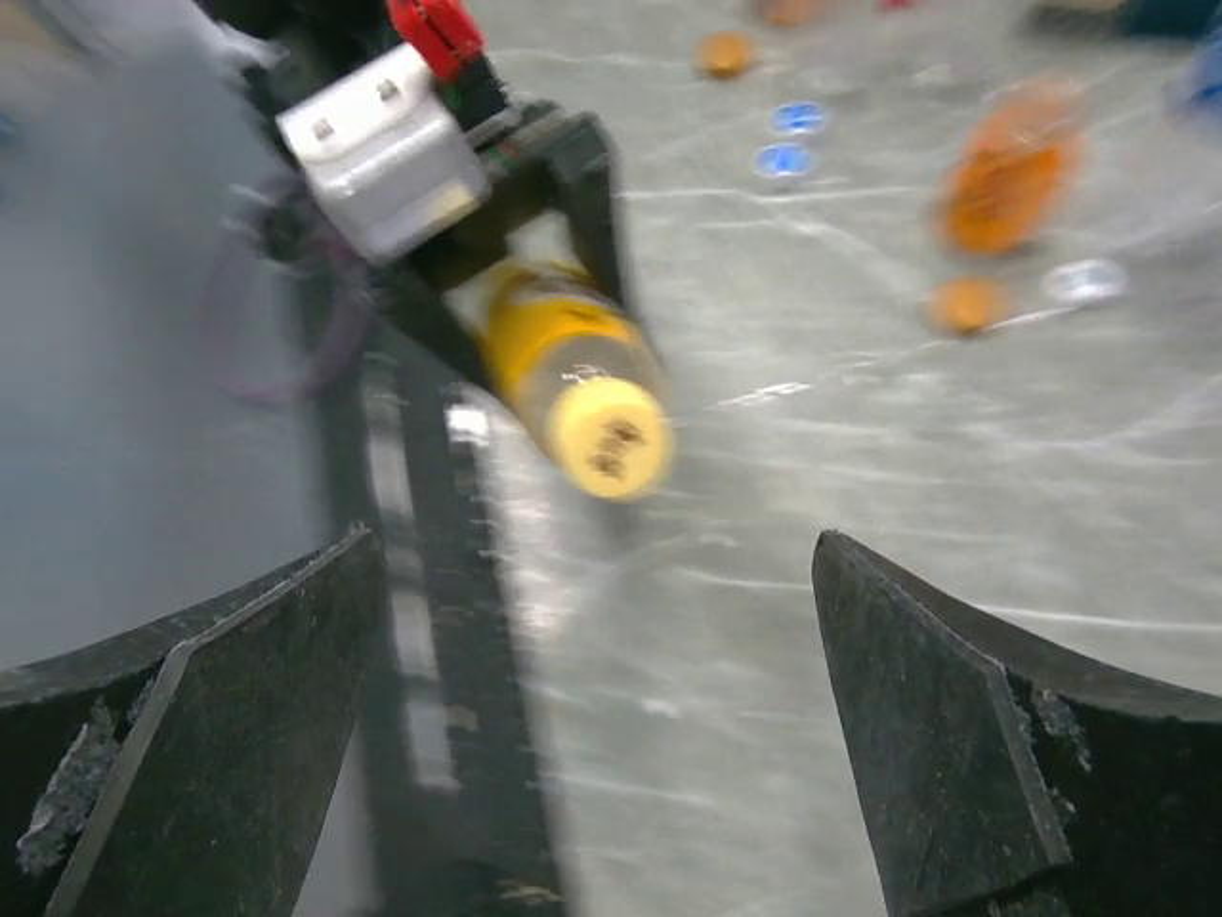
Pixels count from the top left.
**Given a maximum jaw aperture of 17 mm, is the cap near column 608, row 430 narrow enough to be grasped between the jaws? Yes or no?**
No

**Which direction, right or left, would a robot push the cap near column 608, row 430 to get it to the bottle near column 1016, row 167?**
Right

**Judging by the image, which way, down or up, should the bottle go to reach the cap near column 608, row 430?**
Down

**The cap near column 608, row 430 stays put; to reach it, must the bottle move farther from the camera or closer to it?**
Closer

